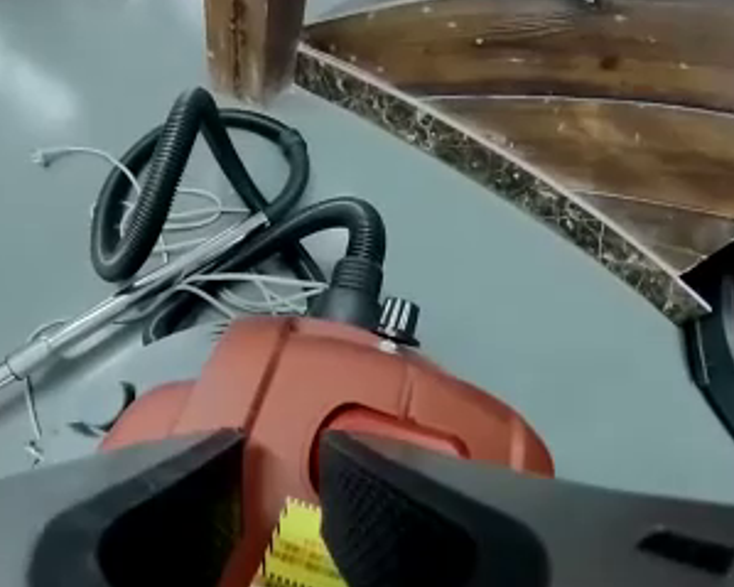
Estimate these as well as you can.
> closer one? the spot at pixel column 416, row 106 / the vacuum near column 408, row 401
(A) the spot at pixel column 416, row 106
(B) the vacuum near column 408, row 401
(B)
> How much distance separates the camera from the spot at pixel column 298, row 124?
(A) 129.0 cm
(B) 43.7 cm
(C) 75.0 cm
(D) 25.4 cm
(C)
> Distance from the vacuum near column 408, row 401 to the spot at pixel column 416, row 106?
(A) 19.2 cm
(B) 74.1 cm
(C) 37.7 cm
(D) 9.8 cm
(B)
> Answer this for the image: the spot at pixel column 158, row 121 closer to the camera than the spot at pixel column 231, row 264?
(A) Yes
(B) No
(B)
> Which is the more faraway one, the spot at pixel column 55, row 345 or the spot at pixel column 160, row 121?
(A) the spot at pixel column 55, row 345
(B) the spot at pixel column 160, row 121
(B)
